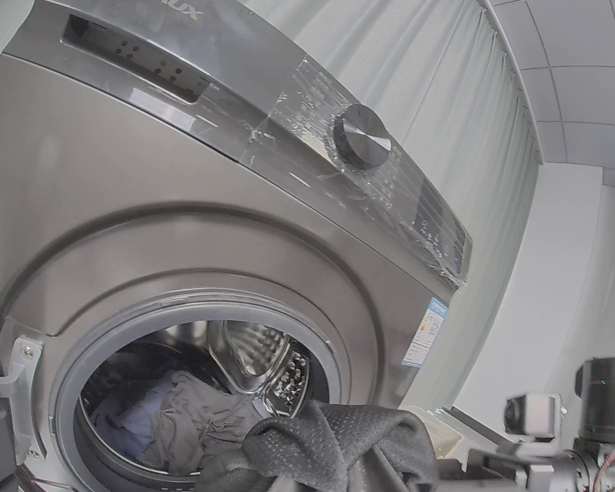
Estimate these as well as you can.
Which one is more in the foreground, the spot at (177, 191) or the spot at (541, 162)?
Answer:
The spot at (177, 191) is in front.
how far away is the spot at (550, 218) from the camera in this shot
[mm]
Answer:
The camera is 1882 millimetres from the spot at (550, 218).
Pick the nearer of the spot at (329, 375) and the spot at (485, 280).
Answer:
The spot at (329, 375) sits closer.
What's the straight distance from the spot at (342, 201) over to the spot at (329, 375) in mm?
Answer:
193 millimetres or so.
Say how far the spot at (550, 218) is from the spot at (541, 162). [mm]
Answer:
approx 809 millimetres
How far does the camera sit from the spot at (386, 193) in mm?
Answer:
Depth: 255 millimetres.
What's the camera's distance to the spot at (342, 201) in mm?
Answer:
It's roughly 235 millimetres from the lens.
